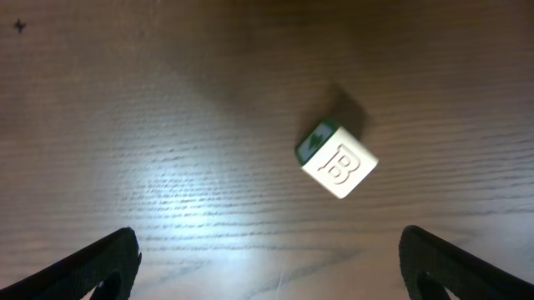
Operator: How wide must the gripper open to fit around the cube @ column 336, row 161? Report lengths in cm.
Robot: 3.8 centimetres or so.
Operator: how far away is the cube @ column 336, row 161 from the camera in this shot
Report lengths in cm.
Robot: The depth is 14.2 centimetres.
